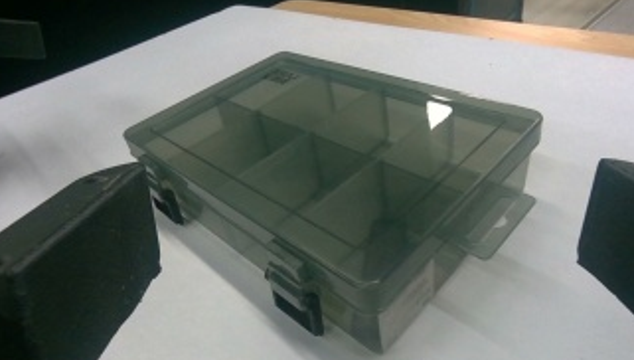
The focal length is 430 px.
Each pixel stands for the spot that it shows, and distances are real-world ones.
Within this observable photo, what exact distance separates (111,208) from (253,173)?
0.439 ft

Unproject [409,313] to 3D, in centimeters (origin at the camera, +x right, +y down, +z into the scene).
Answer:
(3.8, 5.4, 17.1)

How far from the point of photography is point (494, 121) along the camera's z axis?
21.5 centimetres

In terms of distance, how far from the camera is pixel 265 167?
8.39 inches

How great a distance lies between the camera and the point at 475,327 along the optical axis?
172 millimetres

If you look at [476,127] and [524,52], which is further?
[524,52]

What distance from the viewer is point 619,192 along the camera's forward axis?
0.073m

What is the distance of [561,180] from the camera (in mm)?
229

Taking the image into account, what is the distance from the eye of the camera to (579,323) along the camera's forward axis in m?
0.164

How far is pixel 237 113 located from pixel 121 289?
20.0 centimetres

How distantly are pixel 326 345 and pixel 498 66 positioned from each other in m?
0.278

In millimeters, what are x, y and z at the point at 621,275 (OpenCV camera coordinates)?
(55, 17, 75)

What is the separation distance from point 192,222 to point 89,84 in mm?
309

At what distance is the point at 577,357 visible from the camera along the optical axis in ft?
0.504

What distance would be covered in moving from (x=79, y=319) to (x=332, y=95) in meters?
0.226

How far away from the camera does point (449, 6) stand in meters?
1.416

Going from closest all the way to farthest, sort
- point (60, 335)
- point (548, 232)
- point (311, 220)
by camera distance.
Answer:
point (60, 335) → point (311, 220) → point (548, 232)

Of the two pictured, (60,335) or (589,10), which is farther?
(589,10)

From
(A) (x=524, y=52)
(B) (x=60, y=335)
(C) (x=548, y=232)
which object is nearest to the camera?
(B) (x=60, y=335)

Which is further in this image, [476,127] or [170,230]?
[170,230]

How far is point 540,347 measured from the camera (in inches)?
6.29

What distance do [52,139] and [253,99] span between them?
0.214 meters

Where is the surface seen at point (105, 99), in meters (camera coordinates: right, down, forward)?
(-0.208, -0.079, 0.433)
